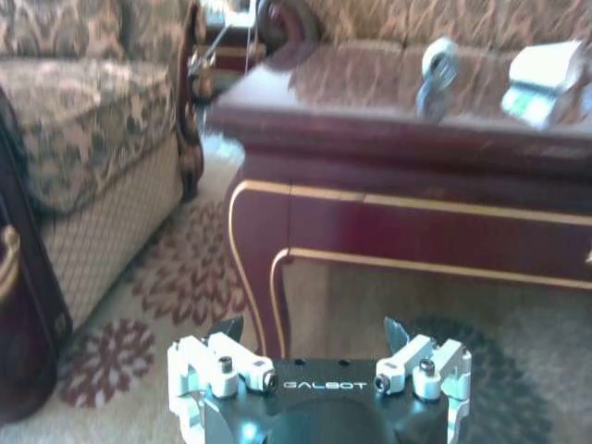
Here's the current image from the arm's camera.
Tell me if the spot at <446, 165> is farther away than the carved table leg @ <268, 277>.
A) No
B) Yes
A) No
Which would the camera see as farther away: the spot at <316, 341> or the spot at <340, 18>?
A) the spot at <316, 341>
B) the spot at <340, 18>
B) the spot at <340, 18>
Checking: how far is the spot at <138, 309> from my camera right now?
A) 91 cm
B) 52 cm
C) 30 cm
A) 91 cm
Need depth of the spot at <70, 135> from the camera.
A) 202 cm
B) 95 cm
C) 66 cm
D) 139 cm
C) 66 cm
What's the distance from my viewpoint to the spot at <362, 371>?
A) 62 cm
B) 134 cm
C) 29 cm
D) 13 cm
D) 13 cm
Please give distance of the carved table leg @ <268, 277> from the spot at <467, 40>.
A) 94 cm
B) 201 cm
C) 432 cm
B) 201 cm
